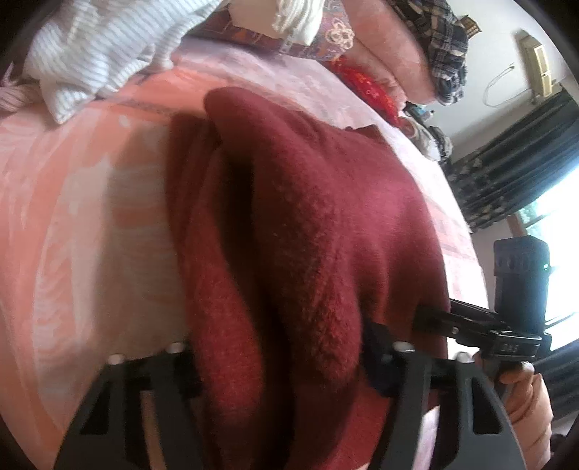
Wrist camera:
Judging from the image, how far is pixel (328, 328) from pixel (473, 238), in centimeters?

Roughly 260.5cm.

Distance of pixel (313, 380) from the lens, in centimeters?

Roughly 7.5cm.

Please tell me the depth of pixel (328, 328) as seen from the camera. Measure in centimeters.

Pixel (328, 328) sits about 7.7cm away.

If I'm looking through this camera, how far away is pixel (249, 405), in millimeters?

I'd estimate 69mm.

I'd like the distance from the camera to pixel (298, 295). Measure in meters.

Somewhere near 0.081m.

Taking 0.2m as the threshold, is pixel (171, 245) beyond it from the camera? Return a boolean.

false

